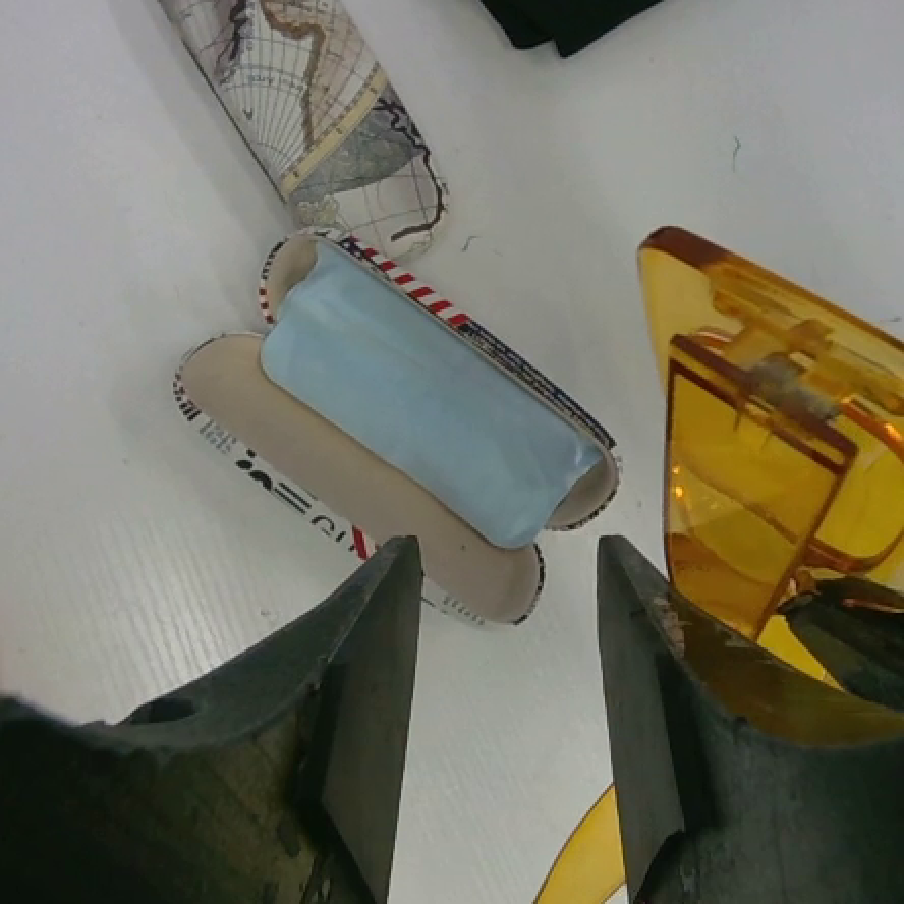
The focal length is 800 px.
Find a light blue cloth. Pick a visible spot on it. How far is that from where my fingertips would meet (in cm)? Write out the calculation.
Where the fingertips would meet: pixel (504, 553), depth ≈ 14.9 cm
Light blue cloth: pixel (353, 349), depth ≈ 30.7 cm
Ahead = object depth - fingertip depth = 30.7 - 14.9 = 15.8 cm
Right of the fingertips ≈ -6.1 cm
Down from the fingertips ≈ -5.8 cm
Distance = √(ahead² + right² + down²) = √(15.8² + (-6.1)² + (-5.8)²) = 17.9 cm
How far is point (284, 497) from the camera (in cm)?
27.9
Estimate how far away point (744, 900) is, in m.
0.06
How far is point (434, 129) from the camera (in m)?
0.34
